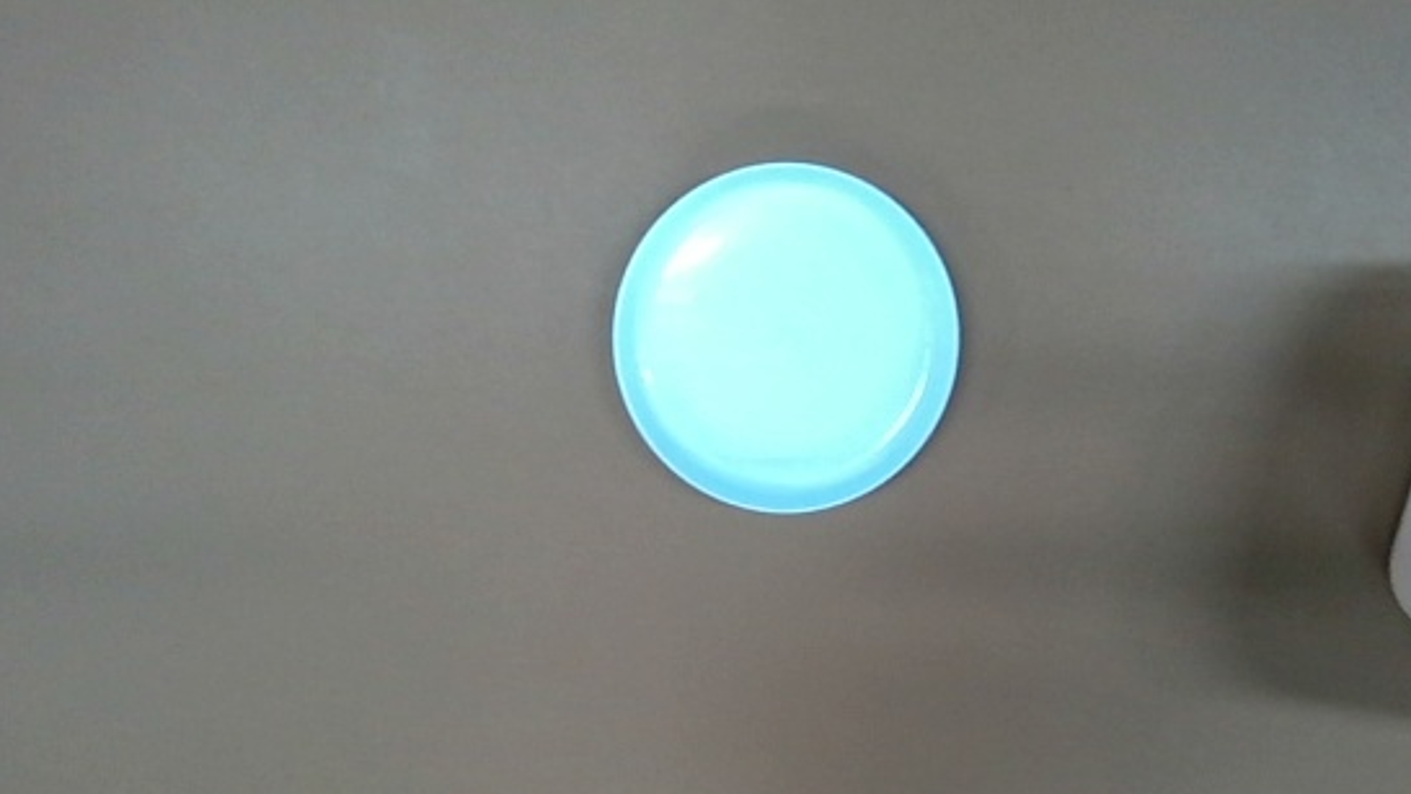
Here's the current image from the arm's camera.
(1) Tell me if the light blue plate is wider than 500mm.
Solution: no
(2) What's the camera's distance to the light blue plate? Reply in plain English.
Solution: The light blue plate has a depth from the camera of 547mm.
